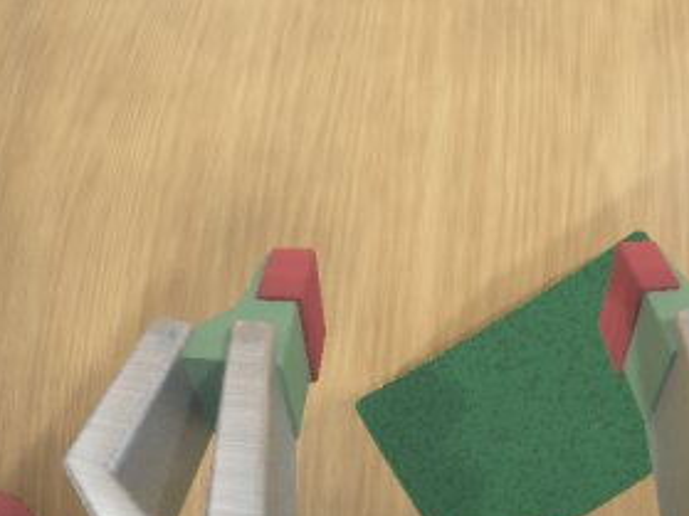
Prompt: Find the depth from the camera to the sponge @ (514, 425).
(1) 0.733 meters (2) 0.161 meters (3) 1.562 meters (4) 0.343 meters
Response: 2

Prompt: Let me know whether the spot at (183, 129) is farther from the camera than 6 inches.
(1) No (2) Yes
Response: 2

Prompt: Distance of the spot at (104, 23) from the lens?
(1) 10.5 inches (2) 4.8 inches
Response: 1

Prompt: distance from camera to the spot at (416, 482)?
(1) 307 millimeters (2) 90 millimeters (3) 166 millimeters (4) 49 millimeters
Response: 3

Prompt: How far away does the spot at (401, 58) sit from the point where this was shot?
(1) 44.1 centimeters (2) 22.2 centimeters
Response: 2

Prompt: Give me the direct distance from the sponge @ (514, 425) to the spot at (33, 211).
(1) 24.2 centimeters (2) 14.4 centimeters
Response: 1

